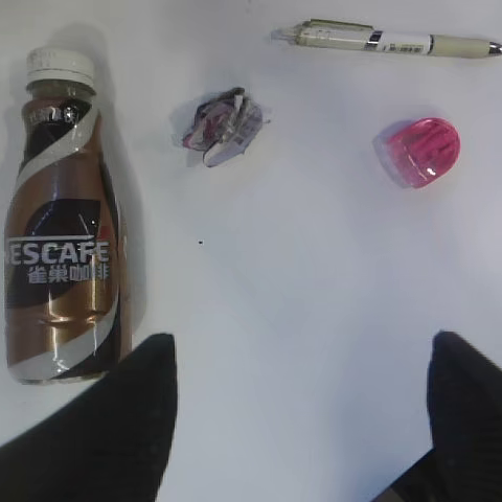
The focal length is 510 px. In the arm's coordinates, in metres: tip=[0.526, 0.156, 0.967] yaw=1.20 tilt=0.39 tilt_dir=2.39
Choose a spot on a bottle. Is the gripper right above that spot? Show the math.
Bottle: pixel (67, 298)
Spot straight below the gripper: (252, 282)
Gap right in the image ~ -0.090 m
Gap up in the image ~ -0.001 m
Image right, in the arm's axes = (cos(yaw), sin(yaw)) = (cos(1.20), sin(1.20)) = (0.362, 0.932)
Image up, in the arm's axes = (-sin(yaw), cos(yaw)) = (-0.932, 0.362)
Move = gap right * image right + gap up * image up = -0.090 * (0.362, 0.932) + (-0.001) * (-0.932, 0.362) = (-0.032, -0.084) m
New position = tip + move = (0.526, 0.156) + (-0.032, -0.084) = (0.494, 0.072) m
Length of the move = sqrt((-0.032)**2 + (-0.084)**2) = 0.090 m
Lined up (within 0.02 m)? 0.090 >= 0.02, so no
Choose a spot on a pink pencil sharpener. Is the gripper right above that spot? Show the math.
Pink pencil sharpener: pixel (420, 152)
Spot straight below the gripper: (252, 282)
Gap right in the image ~ 0.103 m
Gap up in the image ~ 0.081 m
Image right, in the arm's axes = (cos(yaw), sin(yaw)) = (cos(1.20), sin(1.20)) = (0.362, 0.932)
Image up, in the arm's axes = (-sin(yaw), cos(yaw)) = (-0.932, 0.362)
Move = gap right * image right + gap up * image up = 0.103 * (0.362, 0.932) + 0.081 * (-0.932, 0.362) = (-0.038, 0.125) m
New position = tip + move = (0.526, 0.156) + (-0.038, 0.125) = (0.488, 0.281) m
Length of the move = sqrt((-0.038)**2 + 0.125**2) = 0.131 m
Lined up (within 0.02 m)? 0.131 >= 0.02, so no
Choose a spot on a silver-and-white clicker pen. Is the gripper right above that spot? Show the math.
Silver-and-white clicker pen: pixel (316, 31)
Spot straight below the gripper: (252, 282)
Gap right in the image ~ 0.038 m
Gap up in the image ~ 0.152 m
Image right, in the arm's axes = (cos(yaw), sin(yaw)) = (cos(1.20), sin(1.20)) = (0.362, 0.932)
Image up, in the arm's axes = (-sin(yaw), cos(yaw)) = (-0.932, 0.362)
Move = gap right * image right + gap up * image up = 0.038 * (0.362, 0.932) + 0.152 * (-0.932, 0.362) = (-0.128, 0.090) m
New position = tip + move = (0.526, 0.156) + (-0.128, 0.090) = (0.398, 0.246) m
Length of the move = sqrt((-0.128)**2 + 0.090**2) = 0.156 m
Lined up (within 0.02 m)? 0.156 >= 0.02, so no
